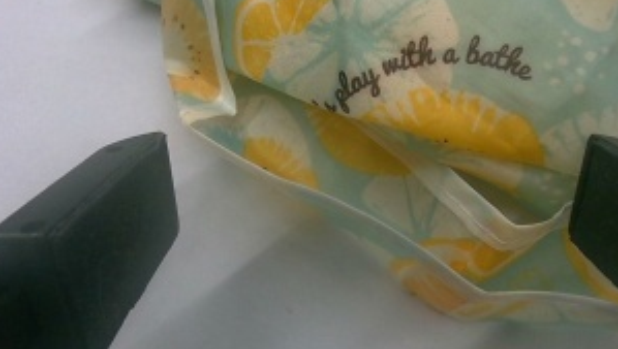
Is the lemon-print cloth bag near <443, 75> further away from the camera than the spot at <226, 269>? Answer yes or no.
no
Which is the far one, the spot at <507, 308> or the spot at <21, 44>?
the spot at <21, 44>
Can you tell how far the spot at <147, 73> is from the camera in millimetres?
149 millimetres
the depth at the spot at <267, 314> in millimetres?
104 millimetres
